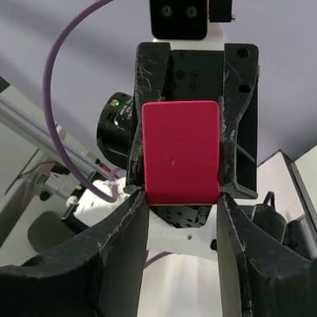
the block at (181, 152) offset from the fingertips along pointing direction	0.6 centimeters.
